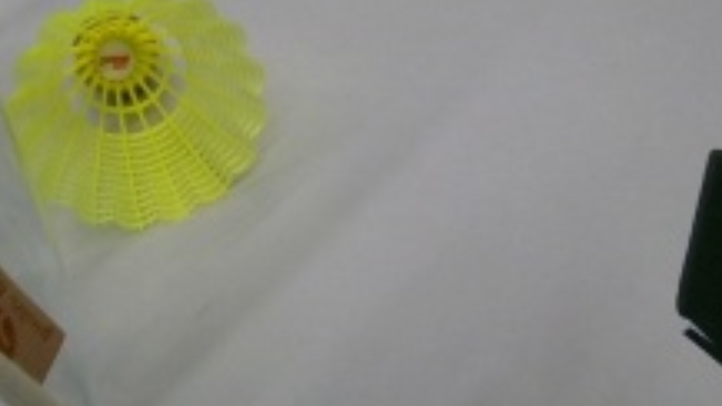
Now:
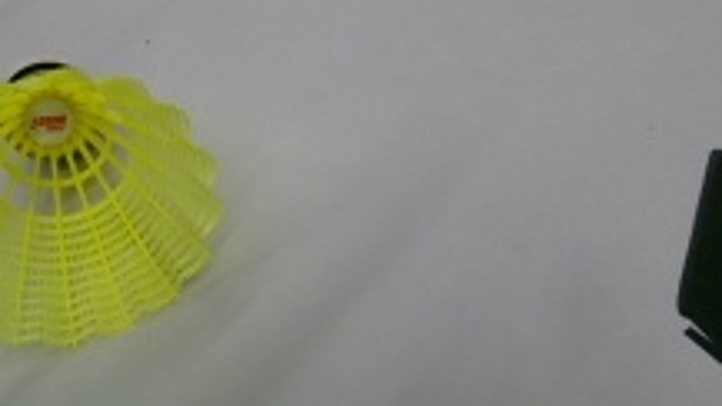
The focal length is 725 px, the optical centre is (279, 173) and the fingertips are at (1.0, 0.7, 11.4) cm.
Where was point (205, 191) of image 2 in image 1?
[253, 100]
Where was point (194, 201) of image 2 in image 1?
[243, 111]
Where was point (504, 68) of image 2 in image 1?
[499, 22]
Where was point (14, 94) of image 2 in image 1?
[87, 36]
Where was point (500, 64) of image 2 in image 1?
[496, 20]
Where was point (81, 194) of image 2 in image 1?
[142, 119]
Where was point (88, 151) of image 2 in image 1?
[147, 85]
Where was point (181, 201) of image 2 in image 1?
[231, 114]
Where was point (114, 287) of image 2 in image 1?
[173, 187]
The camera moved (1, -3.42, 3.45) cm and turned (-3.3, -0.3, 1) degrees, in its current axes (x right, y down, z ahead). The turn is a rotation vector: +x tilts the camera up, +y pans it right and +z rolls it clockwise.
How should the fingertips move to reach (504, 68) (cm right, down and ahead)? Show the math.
Match in image 1: (499, 22)
Lens distortion: small
Without the rotation = (499, 22) rotated by (3.3, 0.3, -1) degrees = (503, -26)
Parallax in y = -26 - 68 = -94 px
Pixels from centre = -26 - 173 = -199 px
Depth = (focal length * move down - pixels from centre * move ahead) / parallax = (725 * (-3.42) - (-199) * 3.45) / (-94) = (-2479.5 - (-686.55)) / (-94) = -1792.95 / (-94) = 19.1 cm
Right of the camera = (x - centre x) * depth / focal length = (504 - 279) * 19.1 / 725 = 5.9 cm
Down from the camera = (y - centre y) * depth / focal length = (68 - 173) * 19.1 / 725 = -2.8 cm
From the fingertips = (right, down, depth) - fingertips = (5.9, -2.8, 19.1) - (1.0, 0.7, 11.4) = (4.9, -3.5, 7.7) cm
Between the fingers? no
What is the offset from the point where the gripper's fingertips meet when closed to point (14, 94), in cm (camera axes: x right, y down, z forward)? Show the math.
Match in image 1: (87, 36)
Lens distortion: small
Without the rotation = (87, 36) rotated by (3.3, 0.3, -1) degrees = (86, -4)
Parallax in y = -4 - 94 = -98 px
Pixels from centre = -4 - 173 = -177 px
Depth = (focal length * move down - pixels from centre * move ahead) / parallax = (725 * (-3.42) - (-177) * 3.45) / (-98) = (-2479.5 - (-610.65)) / (-98) = -1868.85 / (-98) = 19.1 cm
Right of the camera = (x - centre x) * depth / focal length = (14 - 279) * 19.1 / 725 = -7.0 cm
Down from the camera = (y - centre y) * depth / focal length = (94 - 173) * 19.1 / 725 = -2.1 cm
From the fingertips = (right, down, depth) - fingertips = (-7.0, -2.1, 19.1) - (1.0, 0.7, 11.4) = (-8.0, -2.8, 7.7) cm
Between the fingers? no
